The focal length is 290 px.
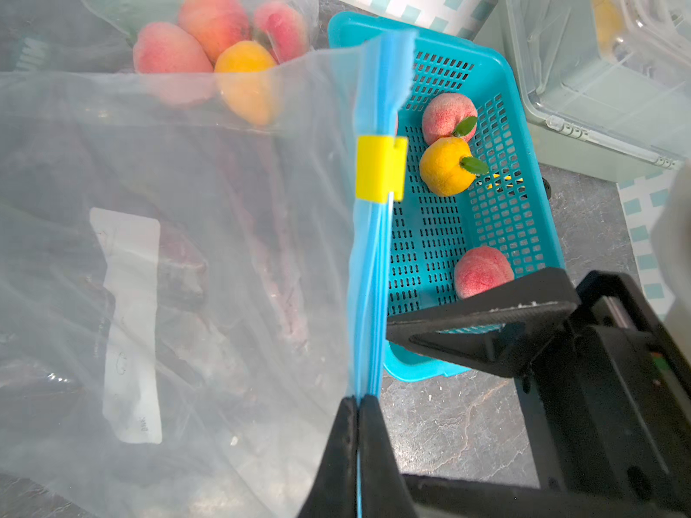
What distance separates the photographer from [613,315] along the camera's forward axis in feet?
0.387

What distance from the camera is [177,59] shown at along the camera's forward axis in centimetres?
28.1

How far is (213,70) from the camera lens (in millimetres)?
304

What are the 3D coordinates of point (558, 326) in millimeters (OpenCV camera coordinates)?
(94, 28, 124)

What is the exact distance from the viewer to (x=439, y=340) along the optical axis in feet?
0.475

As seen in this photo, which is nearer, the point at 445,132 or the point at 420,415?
the point at 420,415

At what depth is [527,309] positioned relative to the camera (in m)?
0.119

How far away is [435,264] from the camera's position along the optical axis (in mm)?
401

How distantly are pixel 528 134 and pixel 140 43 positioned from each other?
0.446 metres

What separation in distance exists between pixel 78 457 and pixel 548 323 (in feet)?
1.150

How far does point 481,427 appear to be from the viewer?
0.376 m

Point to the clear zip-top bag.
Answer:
(163, 224)

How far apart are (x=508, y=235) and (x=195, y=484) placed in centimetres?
43.5

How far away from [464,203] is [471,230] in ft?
0.134

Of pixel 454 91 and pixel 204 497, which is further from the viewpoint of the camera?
pixel 454 91

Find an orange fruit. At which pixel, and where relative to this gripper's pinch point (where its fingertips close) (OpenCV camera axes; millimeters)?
(447, 165), offset (129, -162, 273)

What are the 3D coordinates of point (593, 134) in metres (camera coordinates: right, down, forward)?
(0.368, -0.173, 0.408)

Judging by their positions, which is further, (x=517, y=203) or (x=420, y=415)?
(x=517, y=203)

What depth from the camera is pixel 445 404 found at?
1.200 feet
